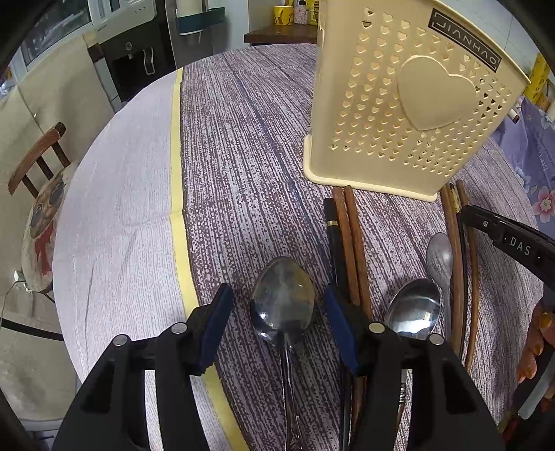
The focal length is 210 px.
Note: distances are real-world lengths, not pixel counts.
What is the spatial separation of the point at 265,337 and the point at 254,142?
162 mm

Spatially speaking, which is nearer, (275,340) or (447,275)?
(275,340)

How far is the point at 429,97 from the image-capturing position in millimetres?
76

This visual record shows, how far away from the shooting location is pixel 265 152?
177mm

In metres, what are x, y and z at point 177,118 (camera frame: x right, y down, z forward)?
(-0.120, -0.136, 0.205)

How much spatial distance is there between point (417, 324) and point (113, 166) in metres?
0.303

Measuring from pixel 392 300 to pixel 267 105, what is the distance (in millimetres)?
230

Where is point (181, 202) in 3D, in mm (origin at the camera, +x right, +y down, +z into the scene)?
(-75, -24, 153)

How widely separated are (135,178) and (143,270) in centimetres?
9.4

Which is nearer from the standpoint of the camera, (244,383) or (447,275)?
(244,383)

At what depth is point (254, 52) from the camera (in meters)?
0.322

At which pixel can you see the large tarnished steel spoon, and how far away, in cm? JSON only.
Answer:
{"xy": [283, 305], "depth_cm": 10.3}

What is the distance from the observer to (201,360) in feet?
0.208

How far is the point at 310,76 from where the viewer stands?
0.852ft

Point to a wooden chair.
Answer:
[38, 153]

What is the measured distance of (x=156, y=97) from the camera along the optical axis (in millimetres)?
234

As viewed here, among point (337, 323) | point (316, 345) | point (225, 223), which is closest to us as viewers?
point (337, 323)

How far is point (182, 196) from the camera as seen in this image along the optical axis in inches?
6.14

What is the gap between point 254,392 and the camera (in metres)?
0.098
